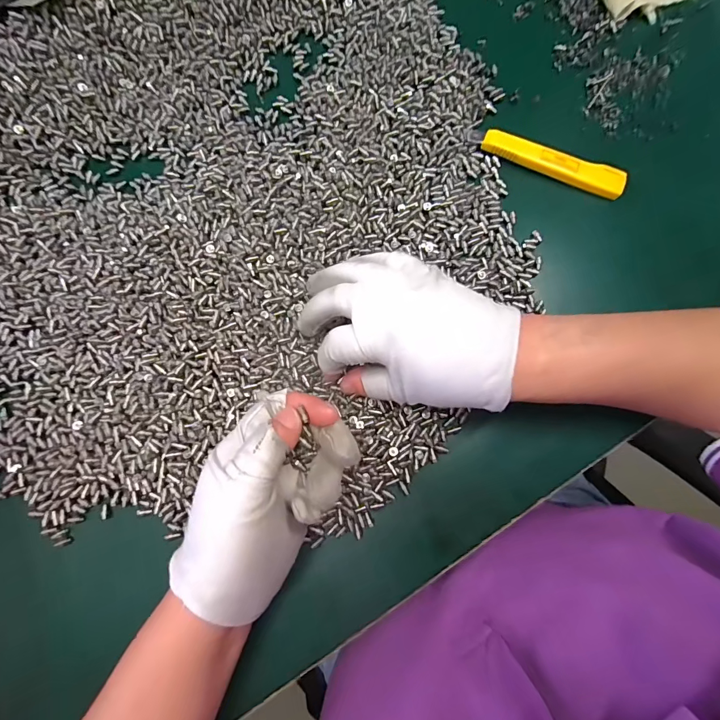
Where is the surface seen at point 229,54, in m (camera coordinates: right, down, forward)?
(-0.112, -0.263, 0.331)

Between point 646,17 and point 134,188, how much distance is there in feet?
1.535

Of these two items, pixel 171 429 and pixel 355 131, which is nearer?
pixel 171 429

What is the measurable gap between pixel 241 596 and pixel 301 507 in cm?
5.0

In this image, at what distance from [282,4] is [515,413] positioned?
394 mm

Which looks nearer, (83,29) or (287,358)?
(287,358)

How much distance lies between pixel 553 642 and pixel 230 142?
405mm

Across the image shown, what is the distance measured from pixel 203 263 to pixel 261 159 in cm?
9.9

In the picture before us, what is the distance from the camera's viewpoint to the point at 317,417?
21.4 centimetres

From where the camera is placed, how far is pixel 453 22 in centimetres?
34.2

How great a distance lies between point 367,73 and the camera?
0.327 m

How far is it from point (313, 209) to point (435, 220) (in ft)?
0.311

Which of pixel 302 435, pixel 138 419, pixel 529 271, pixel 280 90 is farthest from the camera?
pixel 280 90

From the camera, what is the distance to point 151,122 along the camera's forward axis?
1.050ft

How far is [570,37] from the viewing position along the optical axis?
0.338 metres

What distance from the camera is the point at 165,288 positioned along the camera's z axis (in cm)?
28.6

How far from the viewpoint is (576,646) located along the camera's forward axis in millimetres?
197

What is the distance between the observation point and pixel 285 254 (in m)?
0.295

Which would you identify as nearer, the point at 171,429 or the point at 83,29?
the point at 171,429

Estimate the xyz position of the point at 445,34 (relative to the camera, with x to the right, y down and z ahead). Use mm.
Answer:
(75, -284, 336)

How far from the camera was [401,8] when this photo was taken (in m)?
0.332

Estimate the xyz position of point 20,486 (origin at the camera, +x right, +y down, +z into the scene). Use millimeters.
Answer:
(-237, 88, 269)

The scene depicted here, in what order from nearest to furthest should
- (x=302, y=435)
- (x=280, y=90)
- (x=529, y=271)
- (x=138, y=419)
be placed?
(x=302, y=435)
(x=138, y=419)
(x=529, y=271)
(x=280, y=90)
